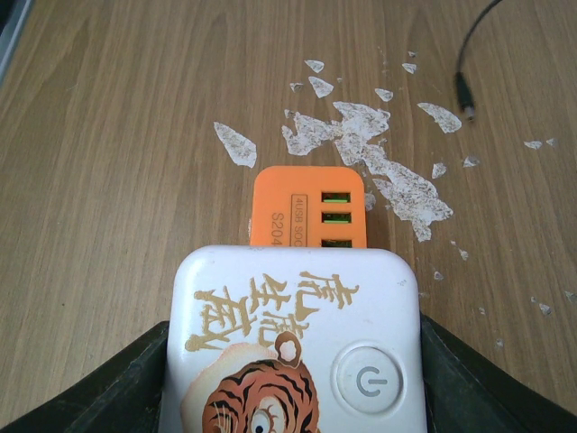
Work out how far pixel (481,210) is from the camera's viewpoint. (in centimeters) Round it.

The camera is 18 cm from pixel (481,210).

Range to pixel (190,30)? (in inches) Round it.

It's 9 in away.

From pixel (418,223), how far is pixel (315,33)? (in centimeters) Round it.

Best guess: 14 cm.

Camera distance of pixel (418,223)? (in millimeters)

I'd say 181 mm.

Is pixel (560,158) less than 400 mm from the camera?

Yep

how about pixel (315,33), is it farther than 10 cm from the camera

Yep

